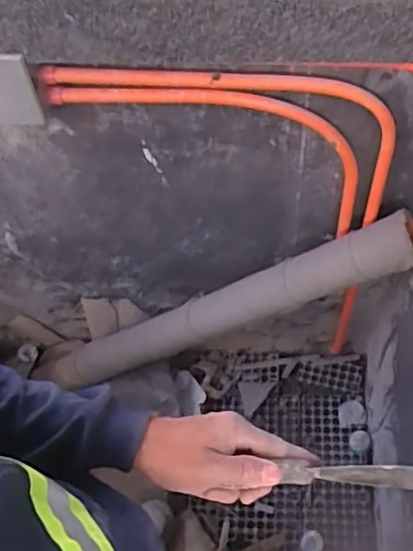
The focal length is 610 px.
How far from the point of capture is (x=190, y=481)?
481mm

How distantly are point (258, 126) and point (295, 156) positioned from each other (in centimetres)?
10.2

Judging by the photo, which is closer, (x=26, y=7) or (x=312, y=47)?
(x=26, y=7)

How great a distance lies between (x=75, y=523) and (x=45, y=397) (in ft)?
0.52

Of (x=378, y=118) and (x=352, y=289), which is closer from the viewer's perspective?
(x=378, y=118)

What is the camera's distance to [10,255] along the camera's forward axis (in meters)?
1.33

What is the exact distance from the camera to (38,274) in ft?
4.61

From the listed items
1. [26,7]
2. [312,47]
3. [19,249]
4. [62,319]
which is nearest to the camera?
[26,7]

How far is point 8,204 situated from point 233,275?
494 millimetres

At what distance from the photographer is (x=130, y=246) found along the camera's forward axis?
1.29 meters

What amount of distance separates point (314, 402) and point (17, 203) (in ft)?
3.13

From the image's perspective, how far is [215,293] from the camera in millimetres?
1342

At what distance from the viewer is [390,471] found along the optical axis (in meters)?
0.47

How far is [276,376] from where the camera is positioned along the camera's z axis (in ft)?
5.56

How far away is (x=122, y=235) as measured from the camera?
126.5cm

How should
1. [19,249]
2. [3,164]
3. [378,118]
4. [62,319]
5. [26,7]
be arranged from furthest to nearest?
1. [62,319]
2. [19,249]
3. [3,164]
4. [378,118]
5. [26,7]

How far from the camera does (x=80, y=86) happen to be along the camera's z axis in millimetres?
872

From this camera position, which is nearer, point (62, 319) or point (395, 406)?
point (395, 406)

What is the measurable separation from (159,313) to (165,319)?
92mm

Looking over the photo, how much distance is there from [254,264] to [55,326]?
2.008 ft

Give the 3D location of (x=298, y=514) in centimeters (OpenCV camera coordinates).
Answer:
(22.8, 59.2, 149.3)

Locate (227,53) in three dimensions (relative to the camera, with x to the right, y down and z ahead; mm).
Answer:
(28, -289, 788)

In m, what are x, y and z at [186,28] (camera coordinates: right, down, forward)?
(-0.025, -0.306, 0.753)
